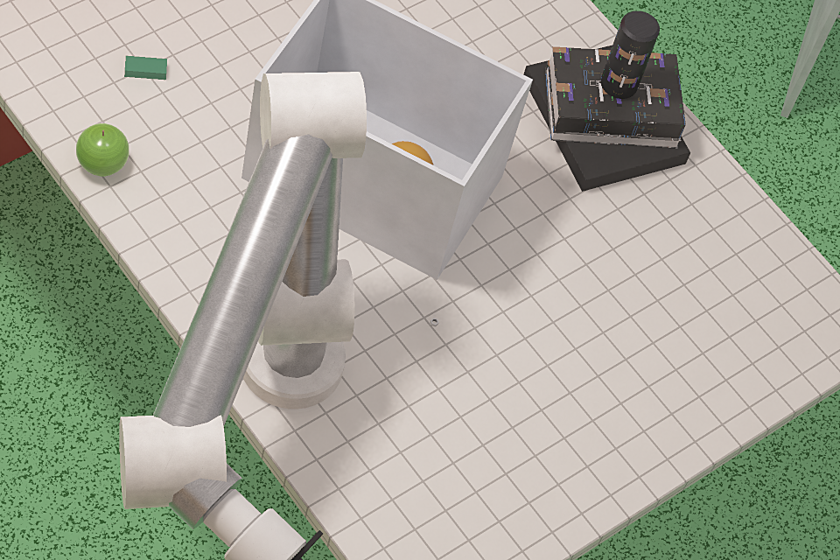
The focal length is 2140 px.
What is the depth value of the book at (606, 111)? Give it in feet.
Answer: It's roughly 9.6ft from the lens.
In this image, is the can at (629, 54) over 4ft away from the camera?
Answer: yes
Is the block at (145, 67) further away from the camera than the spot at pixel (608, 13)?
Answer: no
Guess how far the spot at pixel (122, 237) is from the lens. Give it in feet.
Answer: The camera is 9.2ft from the spot at pixel (122, 237).
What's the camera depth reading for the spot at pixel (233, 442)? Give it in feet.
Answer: Somewhere near 11.2ft.
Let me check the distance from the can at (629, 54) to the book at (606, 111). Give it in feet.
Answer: Estimated: 0.3ft.
